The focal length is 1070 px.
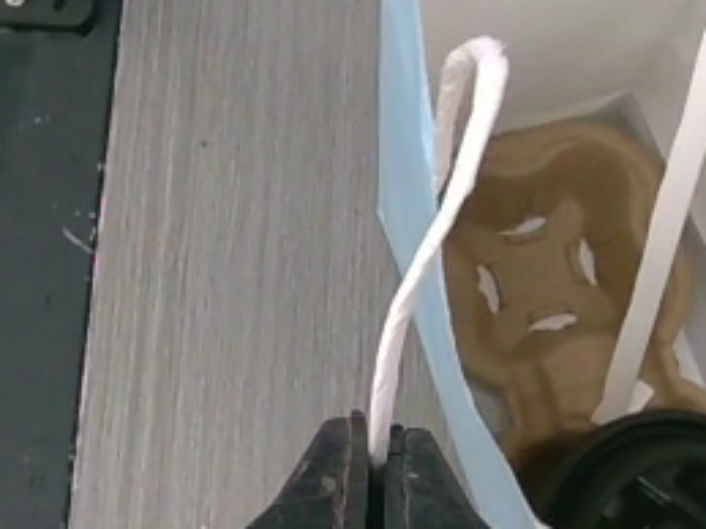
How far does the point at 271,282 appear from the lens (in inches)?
18.82

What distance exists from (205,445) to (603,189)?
0.658 feet

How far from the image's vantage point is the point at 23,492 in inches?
18.18

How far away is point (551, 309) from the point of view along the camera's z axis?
421 mm

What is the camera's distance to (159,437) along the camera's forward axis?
46.5cm

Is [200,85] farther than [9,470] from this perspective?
Yes

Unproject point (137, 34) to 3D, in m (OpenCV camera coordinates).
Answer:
(-0.099, -0.106, 0.503)

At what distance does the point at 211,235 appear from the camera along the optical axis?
48.3 cm

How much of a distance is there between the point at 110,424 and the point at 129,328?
0.139 feet

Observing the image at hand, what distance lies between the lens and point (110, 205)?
0.487 metres

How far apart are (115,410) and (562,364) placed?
195 millimetres

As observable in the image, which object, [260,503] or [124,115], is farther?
[124,115]

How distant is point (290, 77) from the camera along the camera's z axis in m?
0.497

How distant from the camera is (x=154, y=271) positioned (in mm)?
480

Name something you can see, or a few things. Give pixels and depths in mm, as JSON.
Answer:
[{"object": "cardboard carrier", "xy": [549, 268], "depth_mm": 423}]

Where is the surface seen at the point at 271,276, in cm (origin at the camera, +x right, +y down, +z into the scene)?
(-3.6, 0.6, 47.8)

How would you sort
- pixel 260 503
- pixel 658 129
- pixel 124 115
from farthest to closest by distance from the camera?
pixel 124 115 > pixel 260 503 > pixel 658 129

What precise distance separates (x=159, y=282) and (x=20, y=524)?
120mm
